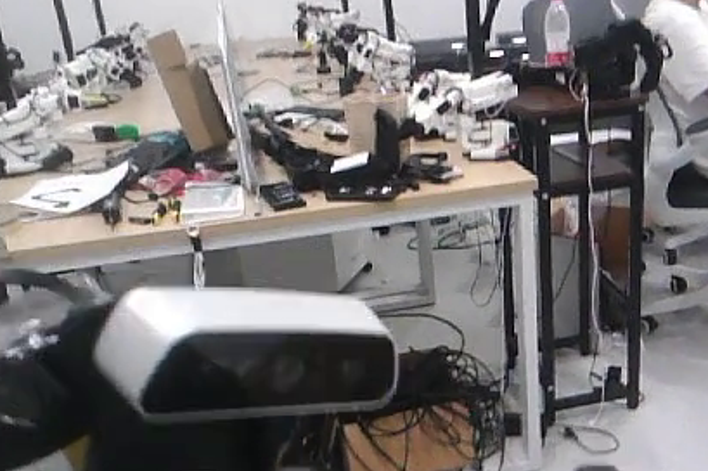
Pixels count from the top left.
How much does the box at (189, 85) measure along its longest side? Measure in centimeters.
It comes to about 30.0cm.
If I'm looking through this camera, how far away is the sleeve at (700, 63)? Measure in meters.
Its depth is about 2.198m.
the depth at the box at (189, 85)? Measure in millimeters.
About 2138mm from the camera.
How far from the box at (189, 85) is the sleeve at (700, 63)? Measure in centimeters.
Roughly 130.3cm in a straight line.
